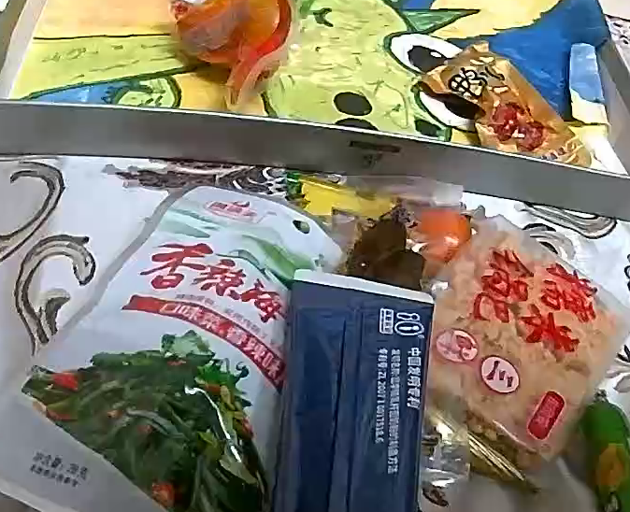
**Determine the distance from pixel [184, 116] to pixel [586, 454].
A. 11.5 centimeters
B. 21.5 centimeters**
B. 21.5 centimeters

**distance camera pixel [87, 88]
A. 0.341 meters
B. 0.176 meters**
A. 0.341 meters

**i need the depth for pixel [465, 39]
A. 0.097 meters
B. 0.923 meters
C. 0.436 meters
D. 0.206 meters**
C. 0.436 meters

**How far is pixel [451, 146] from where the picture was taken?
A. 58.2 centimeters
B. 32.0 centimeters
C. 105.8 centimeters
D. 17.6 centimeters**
B. 32.0 centimeters

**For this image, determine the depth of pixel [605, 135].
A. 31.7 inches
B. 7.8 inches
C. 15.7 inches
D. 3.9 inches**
C. 15.7 inches

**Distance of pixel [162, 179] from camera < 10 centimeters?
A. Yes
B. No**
B. No

